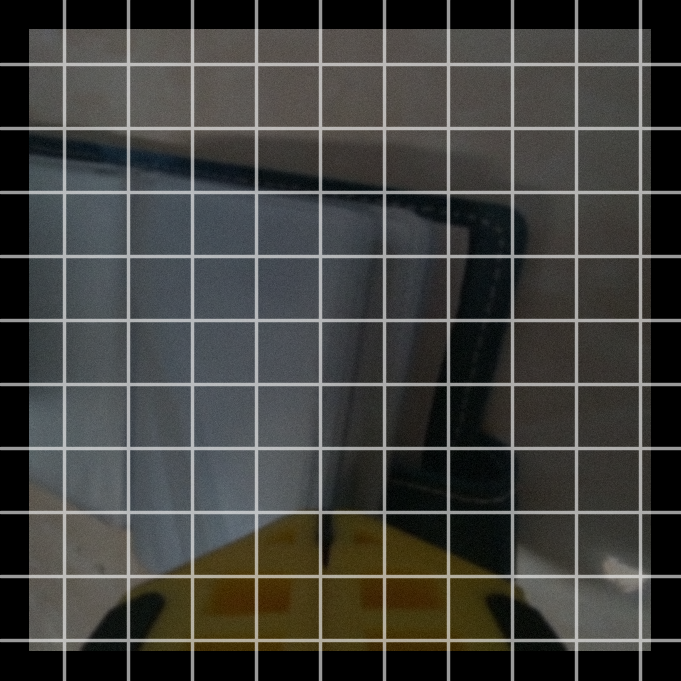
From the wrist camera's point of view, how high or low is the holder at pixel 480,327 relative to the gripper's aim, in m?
0.035 m up
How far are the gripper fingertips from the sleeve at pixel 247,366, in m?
0.035 m
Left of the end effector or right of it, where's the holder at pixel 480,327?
right
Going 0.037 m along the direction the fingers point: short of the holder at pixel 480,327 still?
nope
